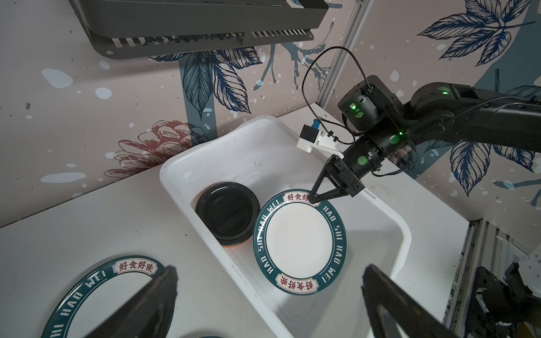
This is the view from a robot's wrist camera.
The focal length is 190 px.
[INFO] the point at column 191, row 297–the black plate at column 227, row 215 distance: 16.1 cm
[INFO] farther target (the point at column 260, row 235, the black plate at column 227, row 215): the black plate at column 227, row 215
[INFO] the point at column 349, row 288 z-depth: 42.3 cm
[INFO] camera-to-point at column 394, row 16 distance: 62.3 cm
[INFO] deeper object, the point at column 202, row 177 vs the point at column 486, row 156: the point at column 486, row 156
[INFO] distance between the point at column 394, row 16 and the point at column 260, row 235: 76.9 cm
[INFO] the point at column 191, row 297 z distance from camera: 36.2 cm
